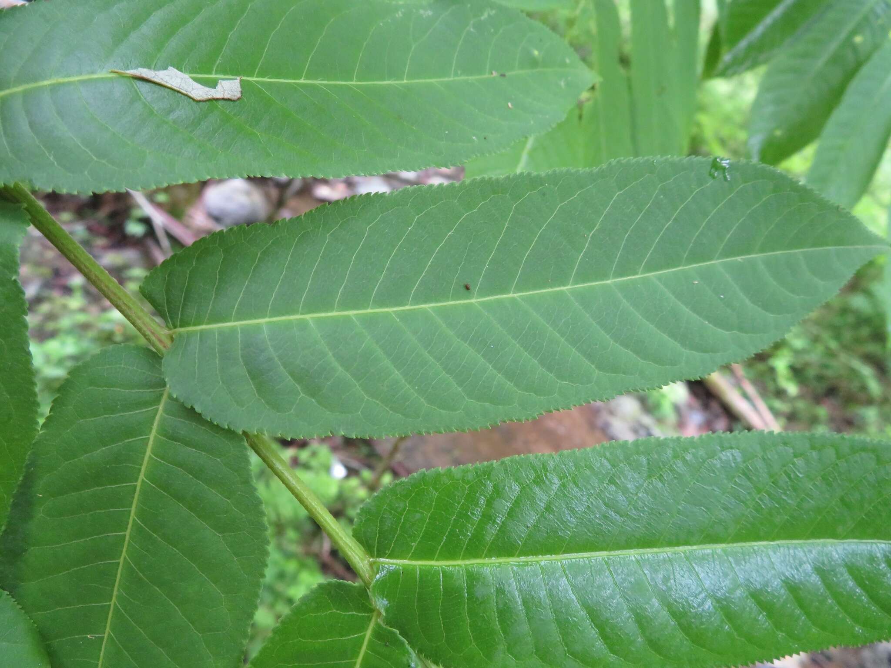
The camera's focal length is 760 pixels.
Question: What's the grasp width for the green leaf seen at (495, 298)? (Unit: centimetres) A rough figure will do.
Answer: 4 cm

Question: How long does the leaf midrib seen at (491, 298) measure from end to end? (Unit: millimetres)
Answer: 113 mm

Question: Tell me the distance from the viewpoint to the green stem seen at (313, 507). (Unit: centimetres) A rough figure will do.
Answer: 12 cm

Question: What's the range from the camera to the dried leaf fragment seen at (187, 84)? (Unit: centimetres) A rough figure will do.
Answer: 11 cm

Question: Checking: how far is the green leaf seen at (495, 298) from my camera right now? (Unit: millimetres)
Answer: 117 mm

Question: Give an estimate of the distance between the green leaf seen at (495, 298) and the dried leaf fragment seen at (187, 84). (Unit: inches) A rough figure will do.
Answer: 2 in

